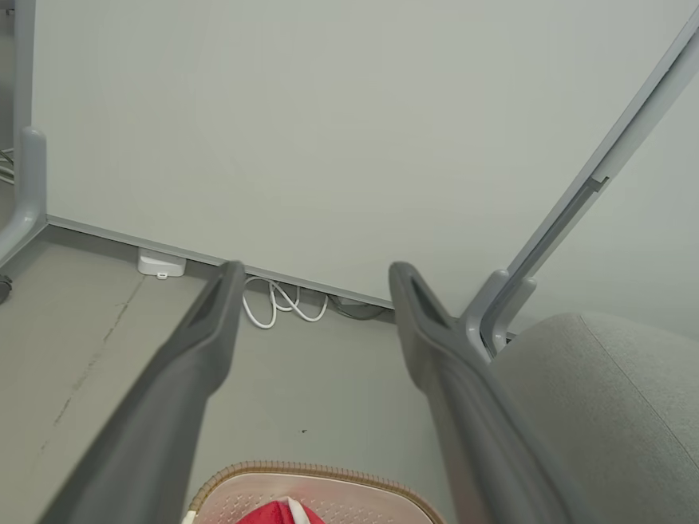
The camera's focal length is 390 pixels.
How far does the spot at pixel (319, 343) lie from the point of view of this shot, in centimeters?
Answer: approximately 83.3 cm
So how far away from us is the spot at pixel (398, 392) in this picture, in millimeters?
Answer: approximately 813 mm
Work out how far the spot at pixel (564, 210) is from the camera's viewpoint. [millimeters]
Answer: approximately 828 mm
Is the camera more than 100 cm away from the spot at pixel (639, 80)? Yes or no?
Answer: no
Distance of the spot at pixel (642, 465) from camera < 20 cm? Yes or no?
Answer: no
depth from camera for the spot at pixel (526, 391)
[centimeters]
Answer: approximately 62.5 cm
